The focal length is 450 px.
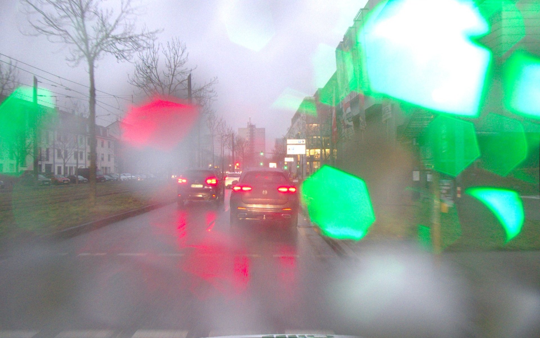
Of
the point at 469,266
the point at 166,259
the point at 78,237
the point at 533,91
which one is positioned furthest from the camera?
the point at 533,91

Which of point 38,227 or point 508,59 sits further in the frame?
point 508,59

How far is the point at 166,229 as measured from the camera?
38.3ft

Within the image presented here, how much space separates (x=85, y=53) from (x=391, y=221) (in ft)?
37.8

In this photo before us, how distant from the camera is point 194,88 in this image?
29886 millimetres

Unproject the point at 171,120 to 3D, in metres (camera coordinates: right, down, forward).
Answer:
(-6.54, -2.72, 28.73)

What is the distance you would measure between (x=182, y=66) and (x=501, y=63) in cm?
2451

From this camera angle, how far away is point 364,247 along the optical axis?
898 cm

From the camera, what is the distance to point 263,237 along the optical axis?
11.4m

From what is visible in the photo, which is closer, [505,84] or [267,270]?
[267,270]

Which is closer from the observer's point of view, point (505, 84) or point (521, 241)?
point (521, 241)

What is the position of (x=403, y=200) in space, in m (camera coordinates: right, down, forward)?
(5.74, 1.46, 20.17)

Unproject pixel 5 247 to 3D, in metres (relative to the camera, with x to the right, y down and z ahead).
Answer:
(-5.03, 1.44, 8.49)

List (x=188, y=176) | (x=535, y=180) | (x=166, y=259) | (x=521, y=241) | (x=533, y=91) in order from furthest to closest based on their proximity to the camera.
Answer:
1. (x=533, y=91)
2. (x=535, y=180)
3. (x=188, y=176)
4. (x=521, y=241)
5. (x=166, y=259)

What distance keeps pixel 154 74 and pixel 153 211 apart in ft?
44.5

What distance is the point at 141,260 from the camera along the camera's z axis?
7791mm

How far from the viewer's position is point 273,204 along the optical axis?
11.5 metres

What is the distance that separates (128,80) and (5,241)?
73.1ft

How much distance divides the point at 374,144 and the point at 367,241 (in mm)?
51200

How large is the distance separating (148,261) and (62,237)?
11.0 ft

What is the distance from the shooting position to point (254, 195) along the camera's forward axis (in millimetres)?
11486

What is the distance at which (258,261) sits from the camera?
11.3 meters

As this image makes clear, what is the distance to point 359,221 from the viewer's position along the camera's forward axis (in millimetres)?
13222
